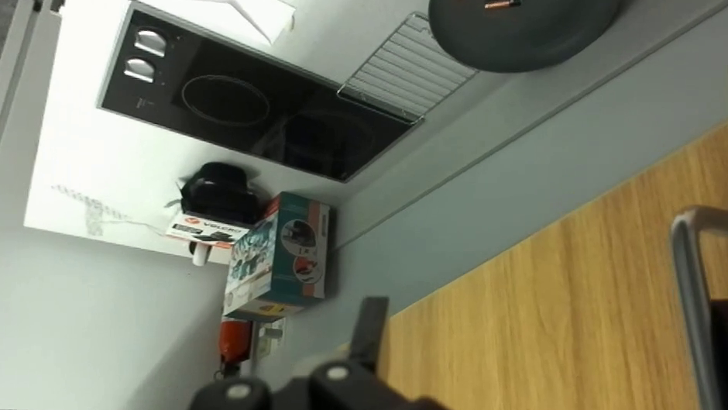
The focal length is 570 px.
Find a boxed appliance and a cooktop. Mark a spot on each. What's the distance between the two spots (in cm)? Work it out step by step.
Boxed appliance: pixel (276, 282), depth ≈ 124.5 cm
Cooktop: pixel (194, 83), depth ≈ 94.1 cm
Difference in the image plane ≈ 35.4 cm
Depth difference = 124.5 - 94.1 = 30.4 cm
Distance = √(difference in the image plane² + depth difference²) = √(35.4² + 30.4²) = 46.7 cm
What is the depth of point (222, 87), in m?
0.96
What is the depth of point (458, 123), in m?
1.07
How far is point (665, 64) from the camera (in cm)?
73.2
